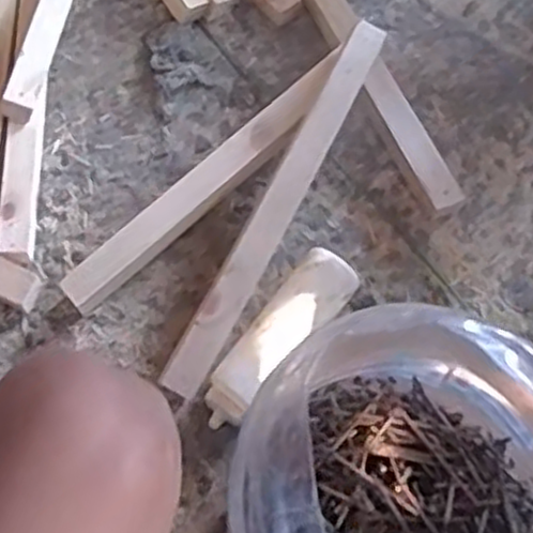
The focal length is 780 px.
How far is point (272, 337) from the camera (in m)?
0.729
